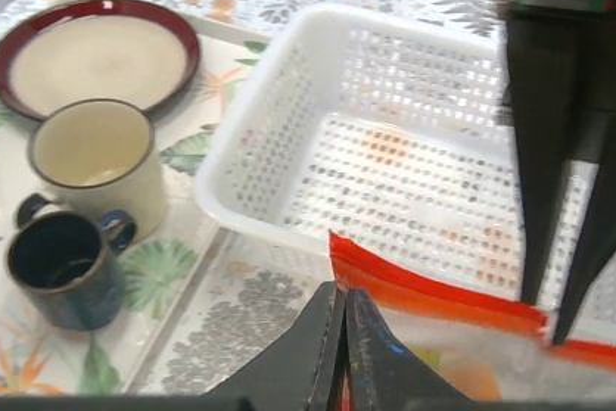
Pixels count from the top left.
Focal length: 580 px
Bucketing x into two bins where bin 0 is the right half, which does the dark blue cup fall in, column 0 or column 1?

column 1

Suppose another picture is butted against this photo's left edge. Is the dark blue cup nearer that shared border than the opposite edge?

yes

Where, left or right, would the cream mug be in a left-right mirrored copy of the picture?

right

